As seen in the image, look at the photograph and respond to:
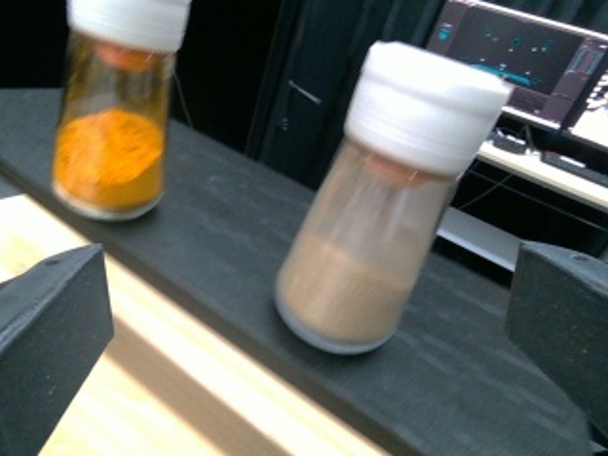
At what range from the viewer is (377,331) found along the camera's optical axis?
0.18 metres

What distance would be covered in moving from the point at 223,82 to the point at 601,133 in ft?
5.77

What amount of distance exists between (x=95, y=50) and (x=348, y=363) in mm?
166

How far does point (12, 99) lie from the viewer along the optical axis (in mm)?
273

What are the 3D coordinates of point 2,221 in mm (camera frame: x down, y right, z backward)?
(-7, -330, -423)

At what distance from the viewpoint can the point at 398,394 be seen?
6.69 inches

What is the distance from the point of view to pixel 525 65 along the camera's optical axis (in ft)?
6.76

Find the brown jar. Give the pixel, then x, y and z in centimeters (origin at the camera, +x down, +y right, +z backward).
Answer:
(384, 204), at (-0.9, 2.9, -15.6)

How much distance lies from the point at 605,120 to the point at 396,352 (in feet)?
7.57

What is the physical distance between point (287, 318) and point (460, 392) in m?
0.08

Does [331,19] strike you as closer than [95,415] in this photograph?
No

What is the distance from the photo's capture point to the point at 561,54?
2000 millimetres

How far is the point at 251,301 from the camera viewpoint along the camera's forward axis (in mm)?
186

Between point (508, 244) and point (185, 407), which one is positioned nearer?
point (185, 407)

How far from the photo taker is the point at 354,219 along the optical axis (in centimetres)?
16.1

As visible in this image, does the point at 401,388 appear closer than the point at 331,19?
Yes

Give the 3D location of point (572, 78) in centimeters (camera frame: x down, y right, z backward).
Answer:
(-69.4, 124.2, -201.9)

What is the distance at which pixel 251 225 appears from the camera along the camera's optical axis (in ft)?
0.81
